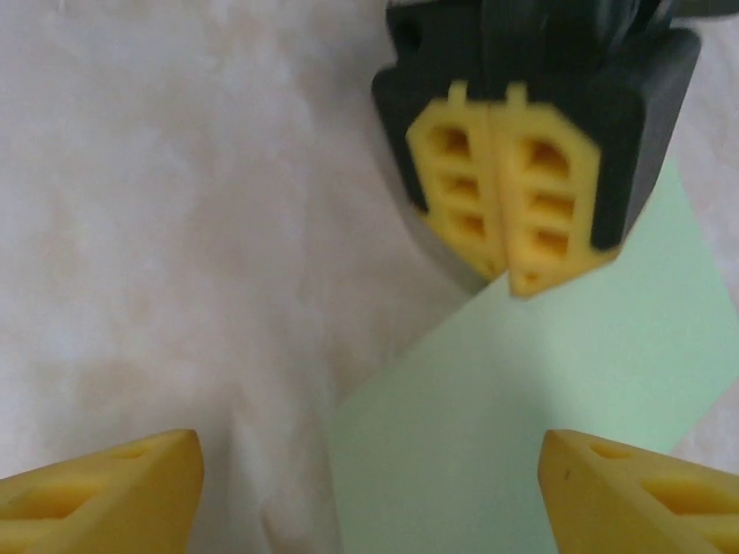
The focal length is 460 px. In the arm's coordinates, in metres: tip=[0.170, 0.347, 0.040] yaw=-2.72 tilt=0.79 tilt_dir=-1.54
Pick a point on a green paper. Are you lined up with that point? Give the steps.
Green paper: pixel (468, 409)
Going straight down, the gripper lands at: (327, 442)
Offset right in the image ≈ 0.043 m
Offset up in the image ≈ 0.009 m
Image right, in the arm's axes = (cos(yaw), sin(yaw)) = (cos(-2.72), sin(-2.72)) = (-0.912, -0.409)
Image up, in the arm's axes = (-sin(yaw), cos(yaw)) = (0.409, -0.912)
Move = offset right × image right + offset up × image up = 0.043 × (-0.912, -0.409) + 0.009 × (0.409, -0.912) = (-0.036, -0.026) m
Goal = tip + move = (0.170, 0.347) + (-0.036, -0.026) = (0.134, 0.321) m
Distance to move = √((-0.036)² + (-0.026)²) = 0.044 m
Lined up (within 0.02 m)? 0.044 ≥ 0.02, so no
